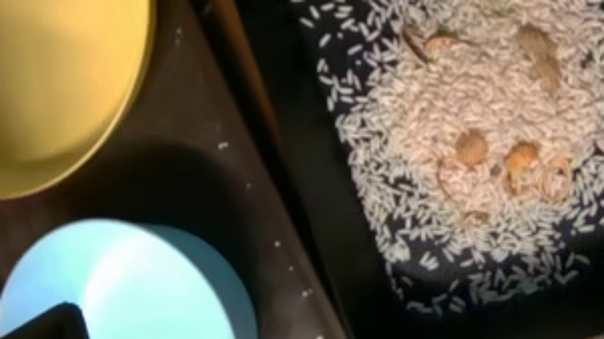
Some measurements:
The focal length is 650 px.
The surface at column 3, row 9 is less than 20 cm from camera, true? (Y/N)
N
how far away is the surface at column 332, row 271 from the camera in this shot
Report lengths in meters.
0.275 m
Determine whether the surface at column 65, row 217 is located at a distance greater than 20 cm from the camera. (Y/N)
Y
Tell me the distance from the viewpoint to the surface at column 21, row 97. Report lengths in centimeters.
34.1 cm
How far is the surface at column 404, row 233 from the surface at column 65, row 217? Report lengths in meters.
0.175 m
